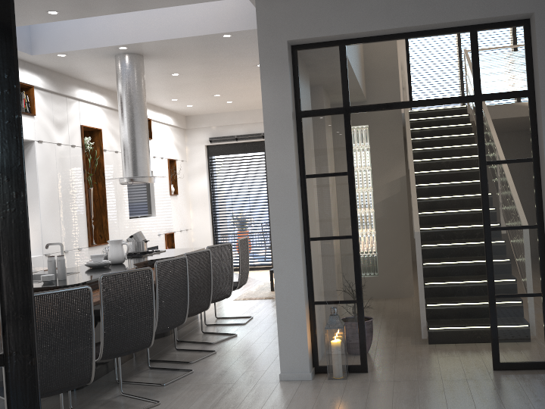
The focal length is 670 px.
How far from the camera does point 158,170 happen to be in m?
12.6

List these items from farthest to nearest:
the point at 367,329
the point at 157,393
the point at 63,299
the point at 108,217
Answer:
the point at 108,217 > the point at 367,329 > the point at 157,393 > the point at 63,299

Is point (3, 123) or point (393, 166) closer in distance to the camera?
point (3, 123)

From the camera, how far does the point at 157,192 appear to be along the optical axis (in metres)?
12.4

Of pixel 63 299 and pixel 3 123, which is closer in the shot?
pixel 3 123

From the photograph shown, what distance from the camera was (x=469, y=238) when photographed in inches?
300

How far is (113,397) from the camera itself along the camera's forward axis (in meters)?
5.24

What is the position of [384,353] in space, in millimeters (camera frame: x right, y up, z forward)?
(1006, -1340, 6057)

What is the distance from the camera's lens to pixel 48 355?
3.82 meters

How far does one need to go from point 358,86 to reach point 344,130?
37cm

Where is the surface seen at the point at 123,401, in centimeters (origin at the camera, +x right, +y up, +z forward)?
(-113, -149, 509)

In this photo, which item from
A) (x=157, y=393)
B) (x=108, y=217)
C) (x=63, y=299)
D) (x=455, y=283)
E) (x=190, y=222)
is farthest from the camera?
(x=190, y=222)

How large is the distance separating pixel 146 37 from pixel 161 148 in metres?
5.27

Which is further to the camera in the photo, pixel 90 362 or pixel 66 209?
pixel 66 209

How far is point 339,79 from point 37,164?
463 cm

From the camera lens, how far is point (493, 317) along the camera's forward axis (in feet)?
17.2

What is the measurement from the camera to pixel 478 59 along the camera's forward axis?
17.1 ft

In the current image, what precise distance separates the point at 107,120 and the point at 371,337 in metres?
6.19

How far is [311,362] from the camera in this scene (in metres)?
5.46

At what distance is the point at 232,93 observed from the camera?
1167 cm

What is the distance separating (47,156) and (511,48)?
594 cm

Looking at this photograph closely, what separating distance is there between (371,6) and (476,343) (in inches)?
126

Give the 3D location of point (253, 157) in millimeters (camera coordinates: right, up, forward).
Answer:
(-397, 997, 14358)
